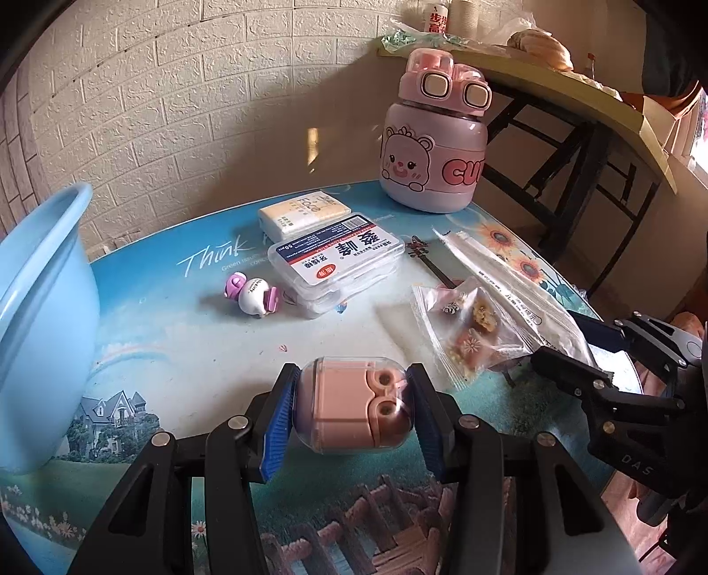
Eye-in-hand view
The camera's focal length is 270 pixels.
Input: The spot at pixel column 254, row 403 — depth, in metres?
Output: 0.090
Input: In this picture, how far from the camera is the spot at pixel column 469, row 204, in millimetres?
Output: 278
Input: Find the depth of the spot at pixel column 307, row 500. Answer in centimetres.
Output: 9.2
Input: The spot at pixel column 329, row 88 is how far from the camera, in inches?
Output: 19.2
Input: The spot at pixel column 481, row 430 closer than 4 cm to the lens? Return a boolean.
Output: False
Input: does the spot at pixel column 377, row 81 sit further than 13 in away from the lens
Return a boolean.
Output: True
